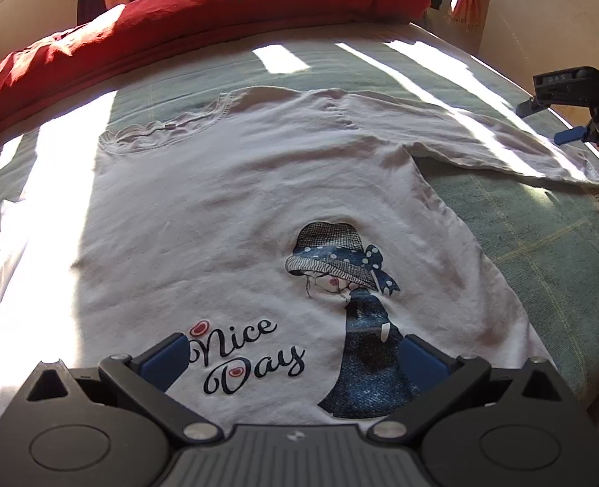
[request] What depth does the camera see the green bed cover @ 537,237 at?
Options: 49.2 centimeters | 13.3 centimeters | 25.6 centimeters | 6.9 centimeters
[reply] 25.6 centimeters
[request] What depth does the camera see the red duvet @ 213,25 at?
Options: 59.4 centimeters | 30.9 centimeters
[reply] 59.4 centimeters
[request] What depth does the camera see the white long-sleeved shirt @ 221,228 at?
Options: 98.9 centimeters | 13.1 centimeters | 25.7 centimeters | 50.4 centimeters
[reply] 25.7 centimeters
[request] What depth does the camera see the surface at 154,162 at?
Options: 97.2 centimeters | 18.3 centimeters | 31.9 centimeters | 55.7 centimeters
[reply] 31.9 centimeters
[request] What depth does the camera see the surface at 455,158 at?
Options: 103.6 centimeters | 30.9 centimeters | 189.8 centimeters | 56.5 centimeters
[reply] 30.9 centimeters
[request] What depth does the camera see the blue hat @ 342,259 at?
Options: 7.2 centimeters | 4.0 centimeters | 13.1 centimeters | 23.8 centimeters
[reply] 23.8 centimeters
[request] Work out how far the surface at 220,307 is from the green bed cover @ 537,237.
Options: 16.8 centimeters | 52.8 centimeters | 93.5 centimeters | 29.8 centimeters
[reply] 29.8 centimeters
